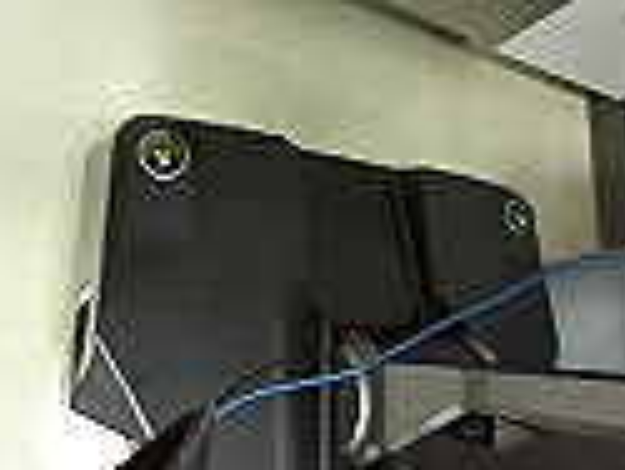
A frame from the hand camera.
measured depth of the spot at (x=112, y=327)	43.0 centimeters
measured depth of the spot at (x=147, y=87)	77.9 centimeters
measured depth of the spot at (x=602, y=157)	130.1 centimeters
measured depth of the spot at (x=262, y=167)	52.5 centimeters
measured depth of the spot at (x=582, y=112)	138.9 centimeters
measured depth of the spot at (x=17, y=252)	64.8 centimeters
